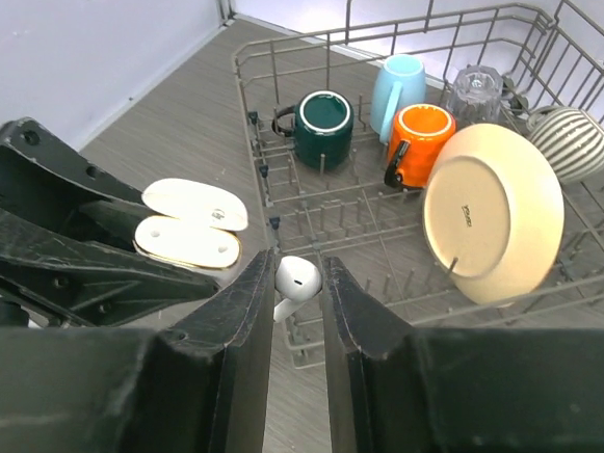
Find out if point (376, 152) is farther than 100 cm from the camera
(yes/no) no
distance camera point (45, 69)
Measure in centimeters. Roughly is fine. Digits only. 65
dist point (376, 152) to point (492, 196), in centimeters? Roughly is fine. Digits only. 26
How far apart, point to point, are point (98, 129) and point (59, 122), in centimeters? Roughly is fine. Digits only. 6
In this picture, how far from the camera is point (80, 256), in centimeters? Roughly is fine. Digits only. 19
Say whether point (124, 268) sits closer to the lens than point (59, 122) does. (yes/no) yes
Range to point (98, 129), in centimeters? Roughly is fine. Digits only. 74
distance camera point (492, 196)
Measure in centimeters. Roughly is fine. Digits only. 40
